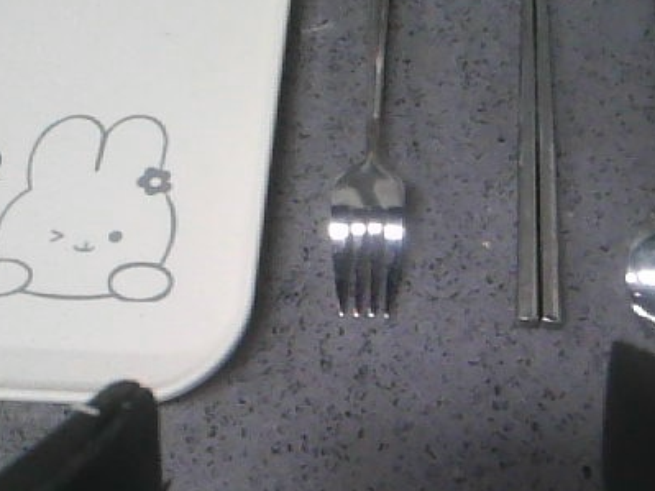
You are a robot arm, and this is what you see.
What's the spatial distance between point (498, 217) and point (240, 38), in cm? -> 12.0
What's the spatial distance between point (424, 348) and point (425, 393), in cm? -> 1.4
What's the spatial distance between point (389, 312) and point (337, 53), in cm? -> 10.6
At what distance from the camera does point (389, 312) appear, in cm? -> 25.8
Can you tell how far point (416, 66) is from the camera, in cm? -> 29.8
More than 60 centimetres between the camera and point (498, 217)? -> no
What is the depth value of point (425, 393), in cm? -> 24.6
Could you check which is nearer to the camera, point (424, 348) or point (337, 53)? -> point (424, 348)
